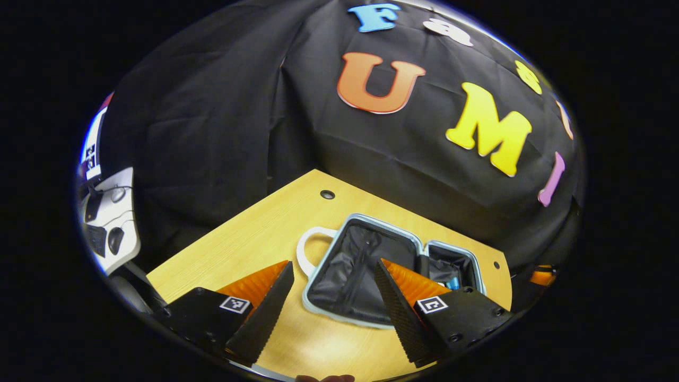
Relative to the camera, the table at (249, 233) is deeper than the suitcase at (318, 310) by 14.4 cm.
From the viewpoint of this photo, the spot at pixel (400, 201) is 62.0 cm away.
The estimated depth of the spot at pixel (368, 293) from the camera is 25.2 cm.
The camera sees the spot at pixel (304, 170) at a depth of 71.4 cm.
